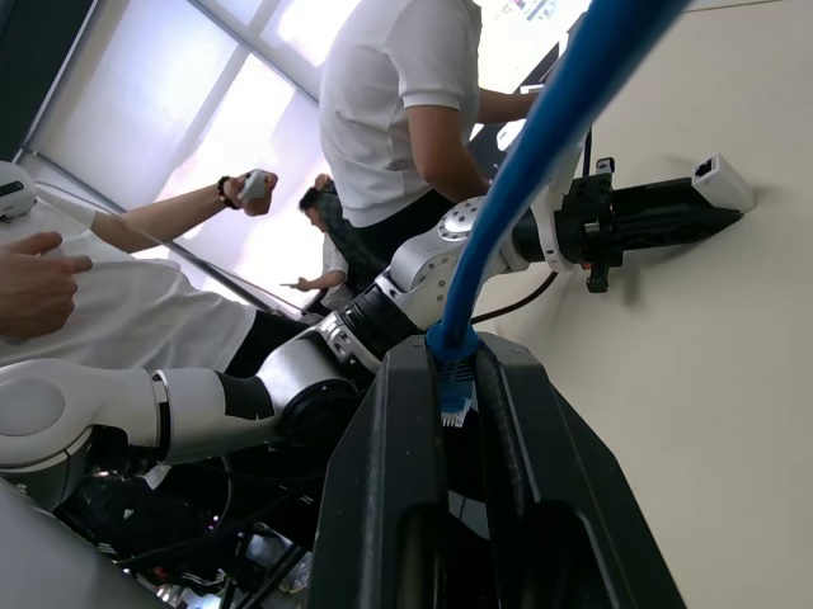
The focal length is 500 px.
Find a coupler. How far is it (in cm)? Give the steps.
Position in the image: (724, 185)
Opposite edges: (699, 163), (747, 211)
Size in pixels = sqrt((747 - 699)^2 + (211 - 163)^2) = 68 px
True size: about 4.1 cm
Distance from the camera = focal length * true size / size in pixels = 500 * 4.1 / 68 = 30.1 cm
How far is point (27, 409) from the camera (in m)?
0.271
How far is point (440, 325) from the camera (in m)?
0.096
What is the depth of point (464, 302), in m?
0.082
